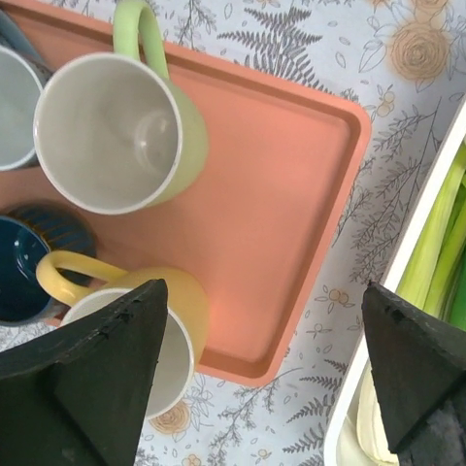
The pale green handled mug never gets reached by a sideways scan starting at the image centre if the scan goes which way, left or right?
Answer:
right
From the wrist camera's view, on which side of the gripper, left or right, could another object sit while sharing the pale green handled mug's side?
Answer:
left
